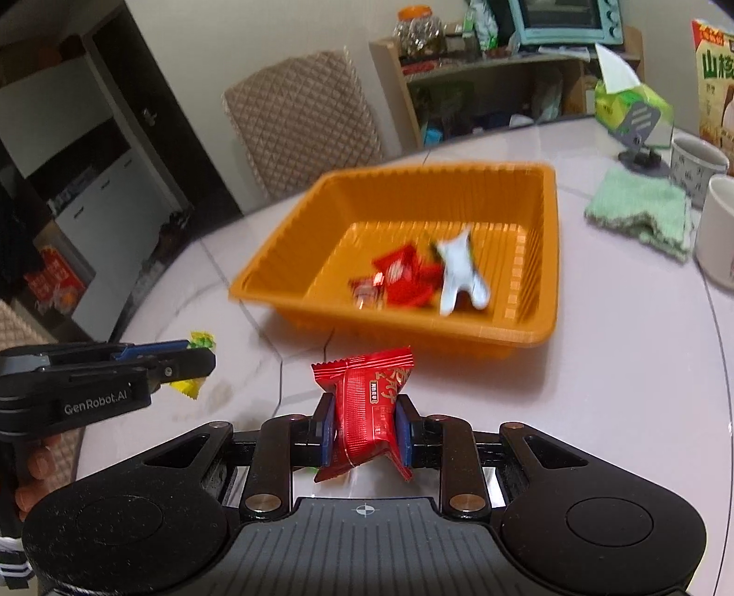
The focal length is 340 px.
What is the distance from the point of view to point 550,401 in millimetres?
218

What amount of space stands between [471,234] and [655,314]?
196mm

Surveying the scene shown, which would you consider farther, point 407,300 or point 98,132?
point 98,132

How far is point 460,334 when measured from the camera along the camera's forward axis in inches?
8.11

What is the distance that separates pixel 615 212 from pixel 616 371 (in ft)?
0.593

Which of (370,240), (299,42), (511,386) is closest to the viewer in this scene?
(511,386)

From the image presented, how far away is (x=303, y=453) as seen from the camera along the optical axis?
0.090m

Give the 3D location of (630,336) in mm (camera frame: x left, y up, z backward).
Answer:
(-215, -28, -224)

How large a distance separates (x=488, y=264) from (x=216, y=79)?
125.8cm

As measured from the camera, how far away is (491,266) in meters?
0.320

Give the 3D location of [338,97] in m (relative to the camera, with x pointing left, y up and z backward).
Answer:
(0.088, 0.631, -0.960)

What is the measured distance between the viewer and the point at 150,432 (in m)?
0.312

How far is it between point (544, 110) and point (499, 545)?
1.329m

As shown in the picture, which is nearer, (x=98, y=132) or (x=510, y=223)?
(x=510, y=223)

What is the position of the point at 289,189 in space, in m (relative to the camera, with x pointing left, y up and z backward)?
(0.265, 0.378, -1.145)

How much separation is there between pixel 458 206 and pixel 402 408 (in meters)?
0.293

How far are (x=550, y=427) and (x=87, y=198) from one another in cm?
270.3

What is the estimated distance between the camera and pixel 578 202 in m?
0.349

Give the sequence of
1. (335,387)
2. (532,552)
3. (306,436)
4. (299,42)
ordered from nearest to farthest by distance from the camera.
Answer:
1. (532,552)
2. (306,436)
3. (335,387)
4. (299,42)

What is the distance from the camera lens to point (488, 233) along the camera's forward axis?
1.157ft

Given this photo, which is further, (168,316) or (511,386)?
(168,316)

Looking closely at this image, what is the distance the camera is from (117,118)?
210.7 centimetres

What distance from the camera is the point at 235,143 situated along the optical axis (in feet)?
4.045
